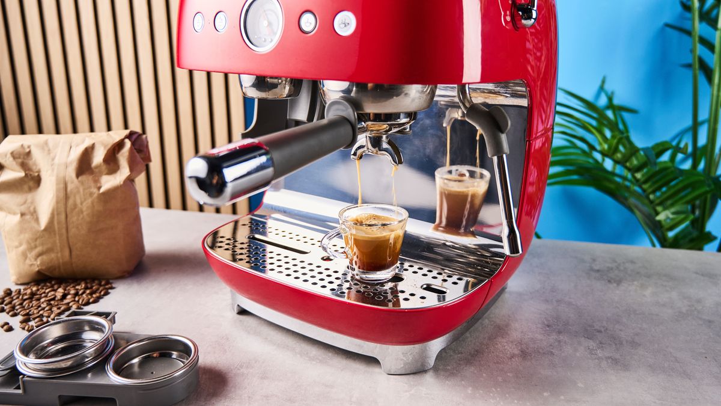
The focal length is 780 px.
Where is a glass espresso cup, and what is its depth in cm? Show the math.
Pixel: (369, 240)
Endpoints: (359, 279), (379, 204)
Apparent size = sqrt((379 - 359)**2 + (279 - 204)**2) = 78 px
Actual size ~ 6.5 cm
Distance from the camera = focal length * actual size / apparent size = 780 * 6.5 / 78 = 65.0 cm
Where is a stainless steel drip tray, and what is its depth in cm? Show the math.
Pixel: (332, 278)
Endpoints: (205, 241), (488, 278)
Apparent size = sqrt((488 - 205)**2 + (278 - 241)**2) = 285 px
Actual size ~ 25.0 cm
Distance from the camera = focal length * actual size / apparent size = 780 * 25.0 / 285 = 68.4 cm
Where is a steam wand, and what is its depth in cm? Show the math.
Pixel: (498, 154)
Endpoints: (466, 85), (518, 254)
Apparent size = sqrt((518 - 466)**2 + (254 - 85)**2) = 177 px
Actual size ~ 13.4 cm
Distance from the camera = focal length * actual size / apparent size = 780 * 13.4 / 177 = 59.1 cm
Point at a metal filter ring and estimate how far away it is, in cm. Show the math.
Pixel: (64, 343)
Endpoints: (15, 358), (112, 329)
Apparent size = sqrt((112 - 15)**2 + (358 - 329)**2) = 101 px
Actual size ~ 8.1 cm
Distance from the camera = focal length * actual size / apparent size = 780 * 8.1 / 101 = 62.6 cm
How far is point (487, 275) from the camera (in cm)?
65.4
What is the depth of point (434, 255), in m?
0.693
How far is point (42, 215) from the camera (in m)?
0.746
